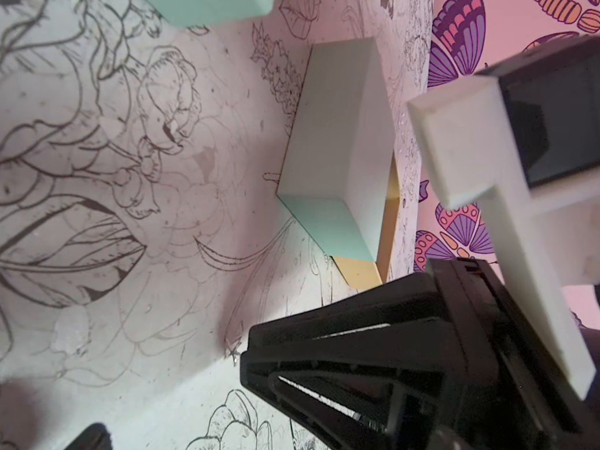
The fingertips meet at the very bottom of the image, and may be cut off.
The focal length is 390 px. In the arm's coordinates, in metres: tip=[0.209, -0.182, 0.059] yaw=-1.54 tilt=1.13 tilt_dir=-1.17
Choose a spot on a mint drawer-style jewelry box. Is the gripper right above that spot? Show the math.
Mint drawer-style jewelry box: pixel (337, 146)
Going straight down, the gripper lands at: (116, 392)
Error right in the picture ≈ 0.116 m
Error up in the picture ≈ 0.075 m
Picture right, in the arm's axes = (cos(yaw), sin(yaw)) = (cos(-1.54), sin(-1.54)) = (0.031, -1.000)
Picture up, in the arm's axes = (-sin(yaw), cos(yaw)) = (1.000, 0.031)
Move = error right × picture right + error up × picture up = 0.116 × (0.031, -1.000) + 0.075 × (1.000, 0.031) = (0.079, -0.114) m
New position = tip + move = (0.209, -0.182) + (0.079, -0.114) = (0.288, -0.296) m
Length of the move = √(0.079² + (-0.114)²) = 0.139 m
Lined up (within 0.02 m)? 0.139 ≥ 0.02, so no
